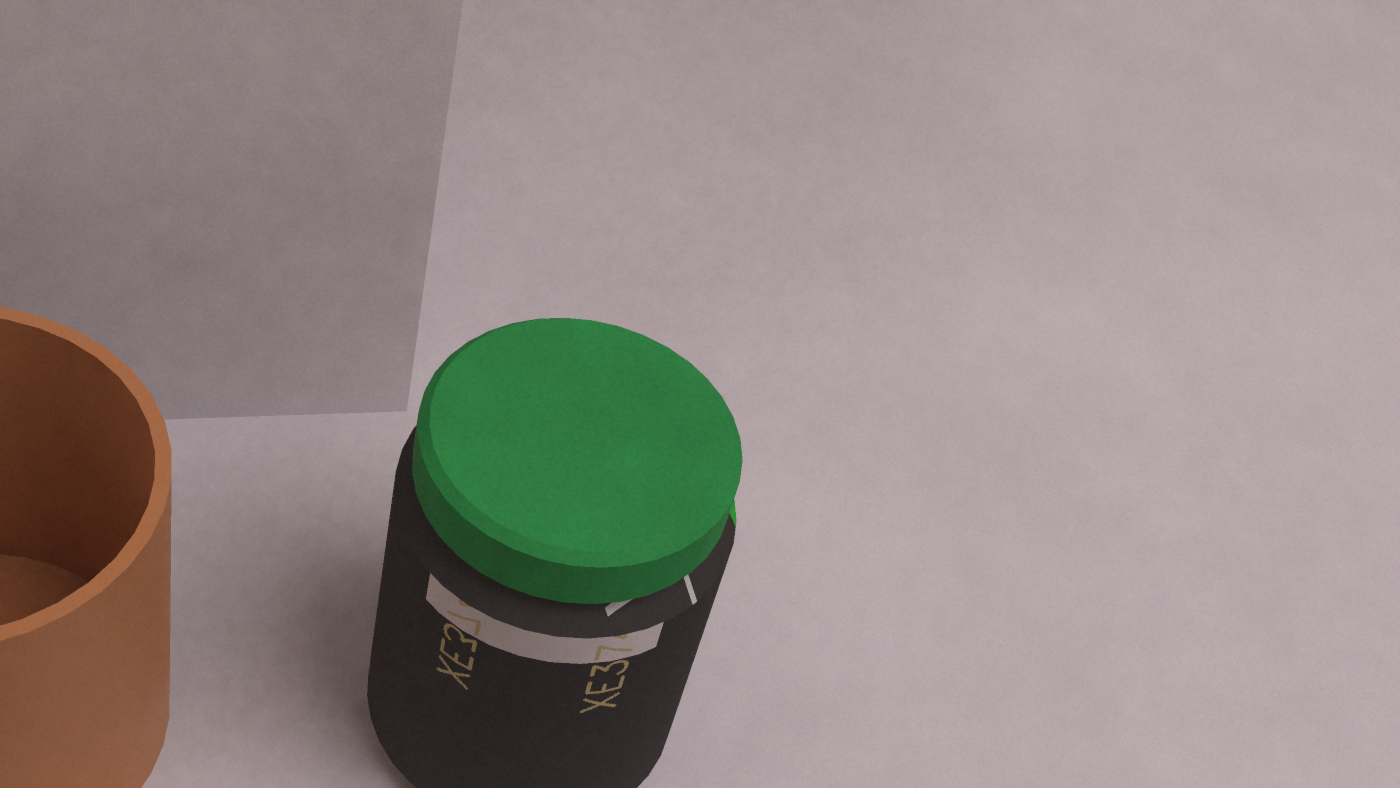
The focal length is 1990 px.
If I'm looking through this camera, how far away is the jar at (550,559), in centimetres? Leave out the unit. 35.3
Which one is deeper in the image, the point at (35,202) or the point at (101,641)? point at (35,202)
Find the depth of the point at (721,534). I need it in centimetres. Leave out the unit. 37.9
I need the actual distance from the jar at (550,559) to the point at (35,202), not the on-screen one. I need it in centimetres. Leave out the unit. 14.7
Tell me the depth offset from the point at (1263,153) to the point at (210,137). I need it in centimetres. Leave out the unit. -22.2
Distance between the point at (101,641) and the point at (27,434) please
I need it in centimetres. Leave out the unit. 6.9
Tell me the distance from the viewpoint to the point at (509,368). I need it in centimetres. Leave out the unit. 37.9
